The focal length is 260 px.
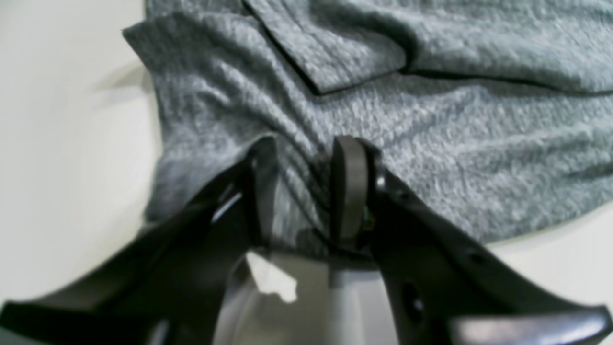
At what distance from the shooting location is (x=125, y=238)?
0.430 feet

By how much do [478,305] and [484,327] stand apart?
0.011m

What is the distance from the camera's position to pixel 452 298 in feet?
0.188

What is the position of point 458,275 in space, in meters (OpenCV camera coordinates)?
(0.032, 0.022, 0.056)

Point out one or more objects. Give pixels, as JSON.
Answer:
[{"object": "T-shirt", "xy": [431, 144]}]

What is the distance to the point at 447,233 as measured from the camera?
65 mm

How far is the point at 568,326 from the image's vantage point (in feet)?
0.135

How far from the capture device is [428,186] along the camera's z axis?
0.115 m

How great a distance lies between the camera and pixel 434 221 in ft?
0.226

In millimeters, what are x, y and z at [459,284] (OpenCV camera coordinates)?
(32, 23, 56)

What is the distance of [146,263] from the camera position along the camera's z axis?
0.183 feet

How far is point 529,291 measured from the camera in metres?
0.050
